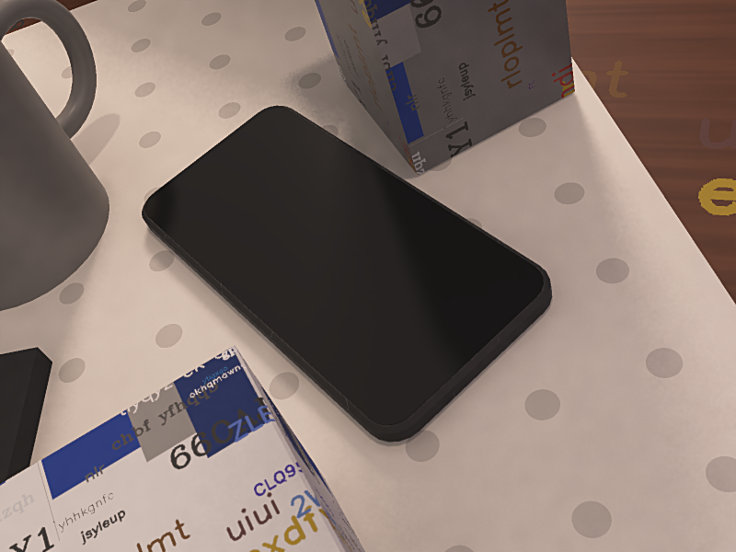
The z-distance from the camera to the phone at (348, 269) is 0.295 metres.
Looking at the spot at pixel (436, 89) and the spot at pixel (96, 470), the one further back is the spot at pixel (436, 89).
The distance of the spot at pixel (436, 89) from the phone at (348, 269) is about 0.068 metres.
